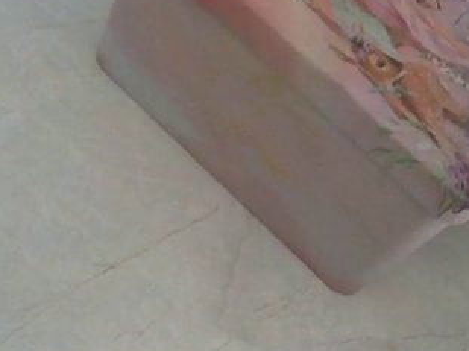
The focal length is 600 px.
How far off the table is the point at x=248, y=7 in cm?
8.4
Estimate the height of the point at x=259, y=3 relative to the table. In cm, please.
8.5
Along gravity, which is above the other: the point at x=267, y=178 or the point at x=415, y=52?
point at x=415, y=52
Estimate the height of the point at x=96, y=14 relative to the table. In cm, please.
0.0
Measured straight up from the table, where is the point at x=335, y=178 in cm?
5.3
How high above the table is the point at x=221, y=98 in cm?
4.1
